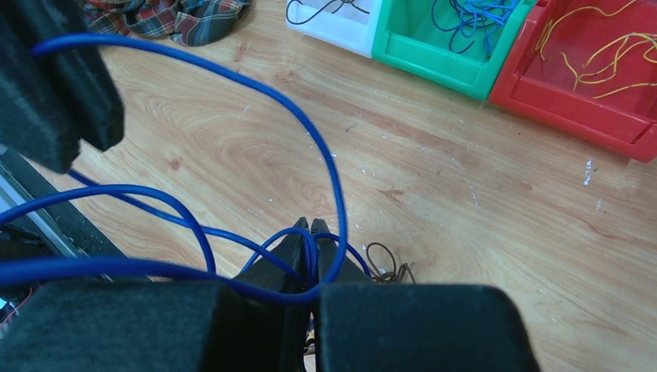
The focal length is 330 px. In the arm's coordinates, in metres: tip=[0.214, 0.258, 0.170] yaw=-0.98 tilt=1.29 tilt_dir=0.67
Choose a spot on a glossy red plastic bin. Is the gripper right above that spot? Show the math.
Glossy red plastic bin: at (612, 120)
Where the gripper would land: (370, 277)
Gap right in the picture ≈ 0.190 m
Gap up in the picture ≈ 0.097 m
Picture right, in the arm's axes = (cos(yaw), sin(yaw)) = (cos(-0.98), sin(-0.98)) = (0.557, -0.830)
Picture up, in the arm's axes = (-sin(yaw), cos(yaw)) = (0.830, 0.557)
Move = gap right * picture right + gap up * picture up = 0.190 * (0.557, -0.830) + 0.097 * (0.830, 0.557) = (0.186, -0.104) m
New position = tip + move = (0.214, 0.258) + (0.186, -0.104) = (0.400, 0.154) m
Length of the move = sqrt(0.186^2 + (-0.104)^2) = 0.213 m
Lined up (within 0.02 m)? 0.213 >= 0.02, so no
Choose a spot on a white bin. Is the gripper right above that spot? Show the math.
White bin: at (345, 29)
Where the gripper would land: (370, 277)
Gap right in the picture ≈ -0.004 m
Gap up in the picture ≈ 0.244 m
Picture right, in the arm's axes = (cos(yaw), sin(yaw)) = (cos(-0.98), sin(-0.98)) = (0.557, -0.830)
Picture up, in the arm's axes = (-sin(yaw), cos(yaw)) = (0.830, 0.557)
Move = gap right * picture right + gap up * picture up = -0.004 * (0.557, -0.830) + 0.244 * (0.830, 0.557) = (0.200, 0.139) m
New position = tip + move = (0.214, 0.258) + (0.200, 0.139) = (0.414, 0.397) m
Length of the move = sqrt(0.200^2 + 0.139^2) = 0.244 m
Lined up (within 0.02 m)? 0.244 >= 0.02, so no
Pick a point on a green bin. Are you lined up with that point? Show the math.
Green bin: at (411, 44)
Where the gripper would land: (370, 277)
Gap right in the picture ≈ 0.058 m
Gap up in the picture ≈ 0.200 m
Picture right, in the arm's axes = (cos(yaw), sin(yaw)) = (cos(-0.98), sin(-0.98)) = (0.557, -0.830)
Picture up, in the arm's axes = (-sin(yaw), cos(yaw)) = (0.830, 0.557)
Move = gap right * picture right + gap up * picture up = 0.058 * (0.557, -0.830) + 0.200 * (0.830, 0.557) = (0.198, 0.063) m
New position = tip + move = (0.214, 0.258) + (0.198, 0.063) = (0.412, 0.321) m
Length of the move = sqrt(0.198^2 + 0.063^2) = 0.208 m
Lined up (within 0.02 m)? 0.208 >= 0.02, so no
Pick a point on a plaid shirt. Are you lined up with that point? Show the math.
Plaid shirt: at (197, 21)
Where the gripper would land: (370, 277)
Gap right in the picture ≈ -0.221 m
Gap up in the picture ≈ 0.351 m
Picture right, in the arm's axes = (cos(yaw), sin(yaw)) = (cos(-0.98), sin(-0.98)) = (0.557, -0.830)
Picture up, in the arm's axes = (-sin(yaw), cos(yaw)) = (0.830, 0.557)
Move = gap right * picture right + gap up * picture up = -0.221 * (0.557, -0.830) + 0.351 * (0.830, 0.557) = (0.168, 0.379) m
New position = tip + move = (0.214, 0.258) + (0.168, 0.379) = (0.382, 0.637) m
Length of the move = sqrt(0.168^2 + 0.379^2) = 0.415 m
Lined up (within 0.02 m)? 0.415 >= 0.02, so no
